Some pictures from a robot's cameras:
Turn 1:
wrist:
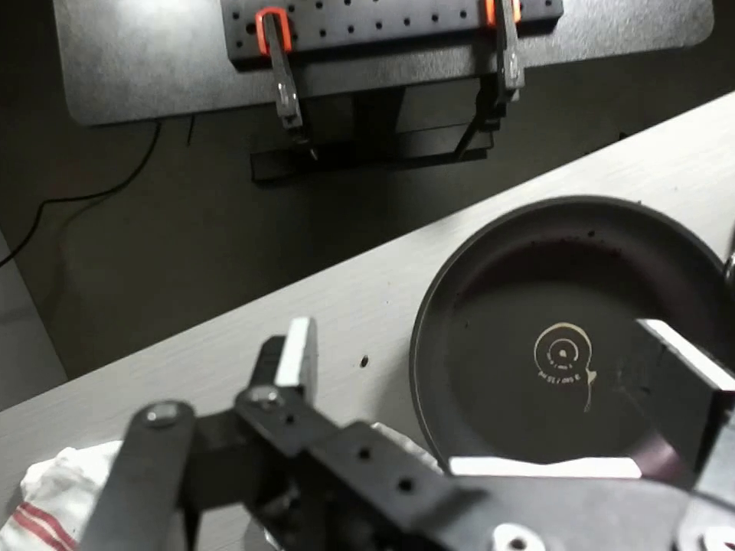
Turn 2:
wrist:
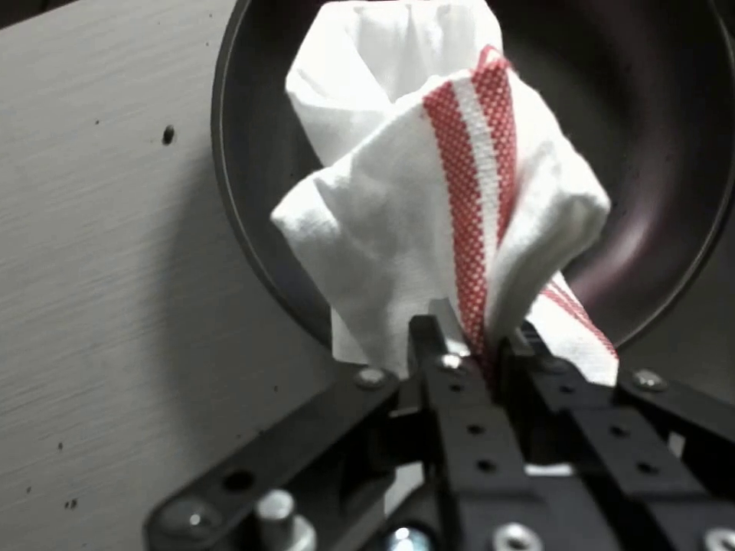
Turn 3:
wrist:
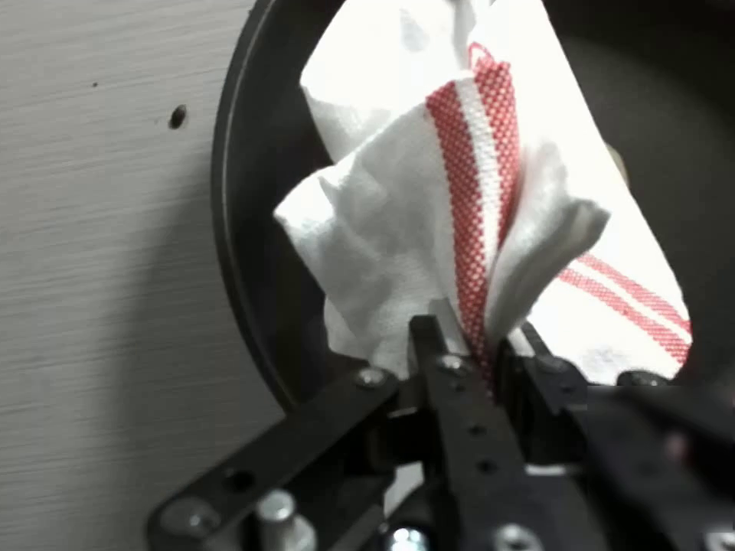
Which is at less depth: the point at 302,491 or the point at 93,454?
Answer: The point at 302,491.
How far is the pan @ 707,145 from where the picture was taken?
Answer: 262 mm.
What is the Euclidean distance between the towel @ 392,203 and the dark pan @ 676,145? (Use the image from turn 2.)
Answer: 271 mm.
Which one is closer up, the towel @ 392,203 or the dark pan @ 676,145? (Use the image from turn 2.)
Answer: The towel.
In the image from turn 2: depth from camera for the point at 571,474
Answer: 97 mm.
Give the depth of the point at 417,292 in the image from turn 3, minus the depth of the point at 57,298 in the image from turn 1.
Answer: -1284 mm.
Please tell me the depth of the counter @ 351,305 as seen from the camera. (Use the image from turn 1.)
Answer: 569 mm.
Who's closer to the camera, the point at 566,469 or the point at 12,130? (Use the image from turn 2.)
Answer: The point at 566,469.
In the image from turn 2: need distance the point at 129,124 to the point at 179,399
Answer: 188 mm.
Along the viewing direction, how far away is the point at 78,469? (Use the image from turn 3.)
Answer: 302 mm.
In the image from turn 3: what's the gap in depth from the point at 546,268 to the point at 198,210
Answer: 150 mm.
